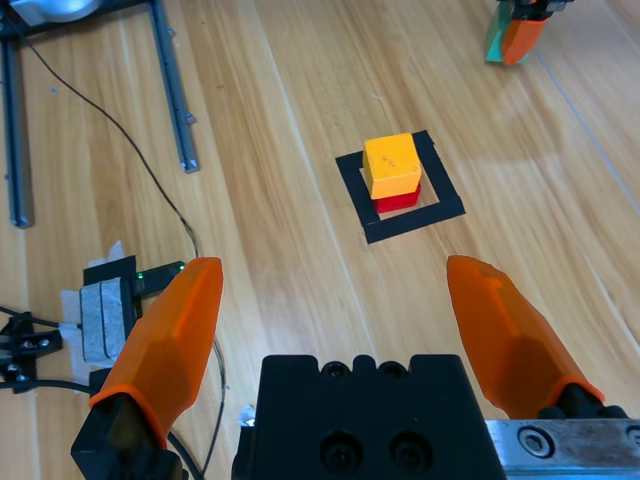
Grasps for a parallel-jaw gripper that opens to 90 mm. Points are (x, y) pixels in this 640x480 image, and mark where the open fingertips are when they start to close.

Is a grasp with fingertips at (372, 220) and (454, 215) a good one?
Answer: No

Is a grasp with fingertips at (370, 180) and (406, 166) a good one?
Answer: No

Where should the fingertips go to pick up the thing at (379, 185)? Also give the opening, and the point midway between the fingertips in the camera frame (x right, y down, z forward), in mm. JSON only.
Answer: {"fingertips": [[355, 181], [423, 168]], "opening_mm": 62, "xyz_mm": [62, -66, 351]}

